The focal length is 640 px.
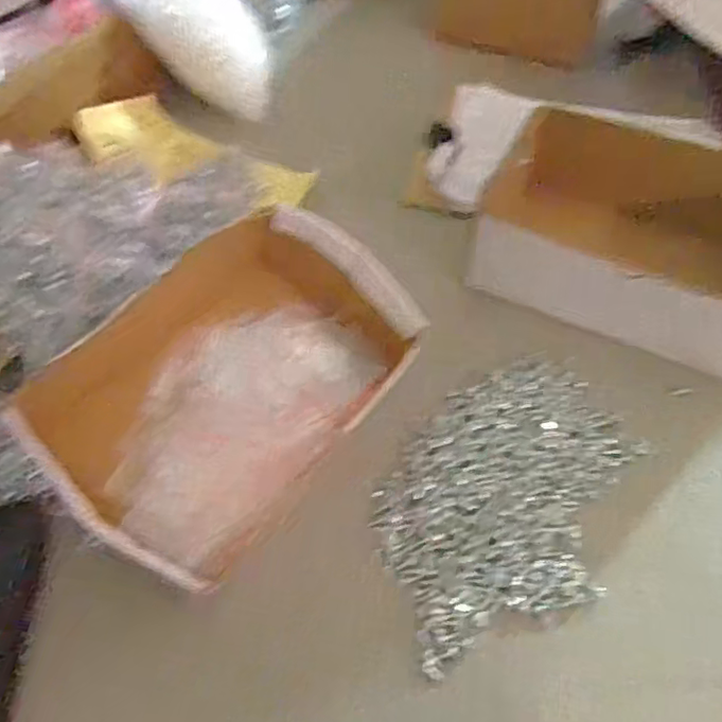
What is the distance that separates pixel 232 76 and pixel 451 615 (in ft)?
2.06

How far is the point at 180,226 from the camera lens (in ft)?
1.77

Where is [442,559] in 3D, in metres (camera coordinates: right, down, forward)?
(0.054, 0.131, 0.423)

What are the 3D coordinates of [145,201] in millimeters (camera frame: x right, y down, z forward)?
(-174, -129, 530)

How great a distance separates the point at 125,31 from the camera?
2.213 ft

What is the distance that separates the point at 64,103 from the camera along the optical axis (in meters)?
0.65

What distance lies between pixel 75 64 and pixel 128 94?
6.0 cm

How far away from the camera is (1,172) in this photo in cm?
51.7

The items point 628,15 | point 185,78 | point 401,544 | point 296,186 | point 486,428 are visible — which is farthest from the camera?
point 628,15

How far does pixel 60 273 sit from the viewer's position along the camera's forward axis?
471mm

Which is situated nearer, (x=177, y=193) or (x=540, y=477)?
(x=540, y=477)

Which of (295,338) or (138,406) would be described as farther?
(295,338)

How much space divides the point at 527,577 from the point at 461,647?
0.06 m

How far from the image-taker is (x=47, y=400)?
1.346ft

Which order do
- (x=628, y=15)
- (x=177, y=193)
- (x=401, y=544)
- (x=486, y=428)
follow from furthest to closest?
(x=628, y=15) > (x=177, y=193) > (x=486, y=428) > (x=401, y=544)

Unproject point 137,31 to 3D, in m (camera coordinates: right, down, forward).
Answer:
(-0.232, -0.343, 0.682)

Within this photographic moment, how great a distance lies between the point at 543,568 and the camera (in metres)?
0.42

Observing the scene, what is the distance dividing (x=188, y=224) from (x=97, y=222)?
2.93 inches

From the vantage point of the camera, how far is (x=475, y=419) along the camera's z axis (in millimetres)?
487

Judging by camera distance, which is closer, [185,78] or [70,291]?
[70,291]

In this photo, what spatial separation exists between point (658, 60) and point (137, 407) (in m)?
0.81

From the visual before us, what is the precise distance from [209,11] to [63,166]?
10.56 inches

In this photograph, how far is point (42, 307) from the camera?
464 millimetres
